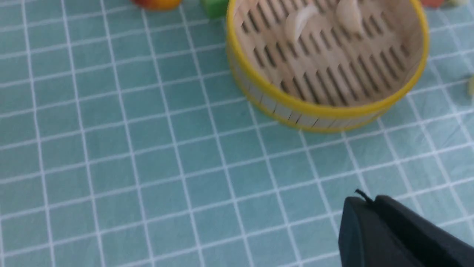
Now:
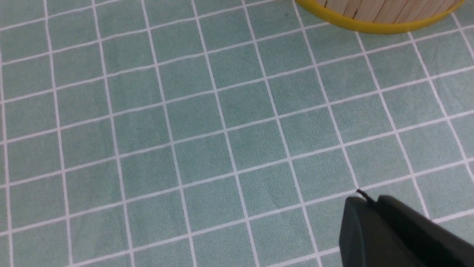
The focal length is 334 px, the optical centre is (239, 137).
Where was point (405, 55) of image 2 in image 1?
[339, 151]
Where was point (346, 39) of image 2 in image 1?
[291, 136]
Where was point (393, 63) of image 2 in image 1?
[329, 157]
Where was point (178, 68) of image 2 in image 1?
[152, 157]
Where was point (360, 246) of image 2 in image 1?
on the gripper
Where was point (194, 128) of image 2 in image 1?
[164, 212]
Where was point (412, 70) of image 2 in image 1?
[345, 163]
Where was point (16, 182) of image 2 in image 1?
out of view
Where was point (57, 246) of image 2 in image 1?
out of view
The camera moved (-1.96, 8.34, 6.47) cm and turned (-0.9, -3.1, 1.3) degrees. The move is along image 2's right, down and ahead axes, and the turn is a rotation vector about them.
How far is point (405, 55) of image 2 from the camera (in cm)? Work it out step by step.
Match in image 1: (339, 151)
Lens distortion: small
Corrected for the turn = (339, 151) rotated by (0.9, 3.1, -1.3) degrees = (359, 143)
Shift in y = 143 - 55 = 88 px
Pixels from centre = 143 - 137 = 6 px
Depth = (focal length * move down - pixels from centre * move ahead) / shift = (334 * 8.34 - 6 * 6.47) / 88 = (2785.56 - 38.82) / 88 = 2746.74 / 88 = 31.2 cm
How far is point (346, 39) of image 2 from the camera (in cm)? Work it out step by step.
Match in image 1: (291, 136)
Lens distortion: small
Corrected for the turn = (291, 136) rotated by (0.9, 3.1, -1.3) degrees = (310, 129)
Shift in y = 129 - 39 = 90 px
Pixels from centre = 129 - 137 = -8 px
Depth = (focal length * move down - pixels from centre * move ahead) / shift = (334 * 8.34 - (-8) * 6.47) / 90 = (2785.56 - (-51.76)) / 90 = 2837.32 / 90 = 31.5 cm
